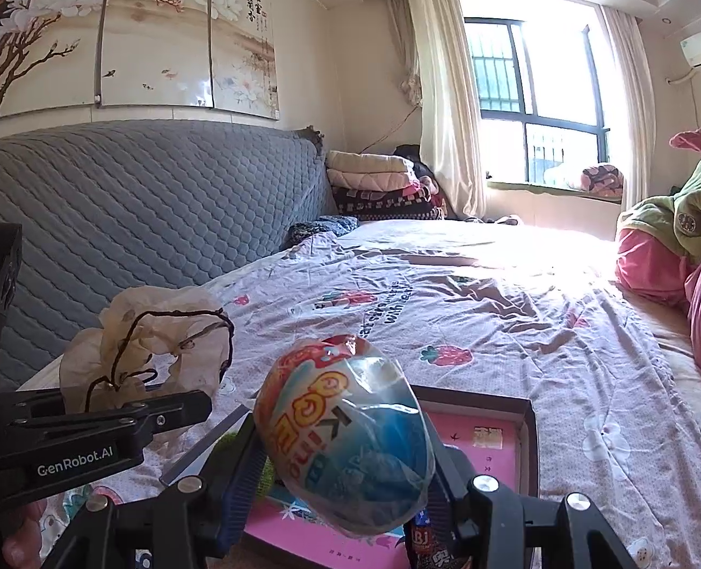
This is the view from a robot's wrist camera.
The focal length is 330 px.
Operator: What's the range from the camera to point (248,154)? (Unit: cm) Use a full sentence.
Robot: Looking through the camera, point (248,154) is about 126.4 cm away.
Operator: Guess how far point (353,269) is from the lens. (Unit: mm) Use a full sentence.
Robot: Along the camera's viewing axis, point (353,269) is 866 mm out.
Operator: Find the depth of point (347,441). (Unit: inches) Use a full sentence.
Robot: Seen from the camera, point (347,441) lies at a depth of 2.9 in.
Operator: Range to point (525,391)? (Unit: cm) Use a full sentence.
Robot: The range from the camera to point (525,391) is 35.8 cm.
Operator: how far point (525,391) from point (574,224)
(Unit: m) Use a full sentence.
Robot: The straight-line distance between point (525,391) and point (574,224) is 2.703 m.
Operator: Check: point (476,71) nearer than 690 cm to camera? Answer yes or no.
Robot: yes
